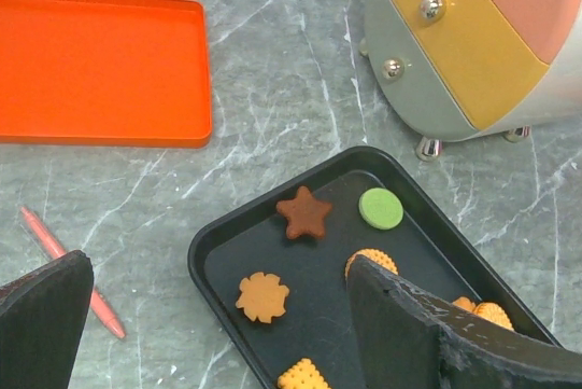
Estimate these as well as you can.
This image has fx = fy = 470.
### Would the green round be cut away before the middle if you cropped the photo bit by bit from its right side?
yes

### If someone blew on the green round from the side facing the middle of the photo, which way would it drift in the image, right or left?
right

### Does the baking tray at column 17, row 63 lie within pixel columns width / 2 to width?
no

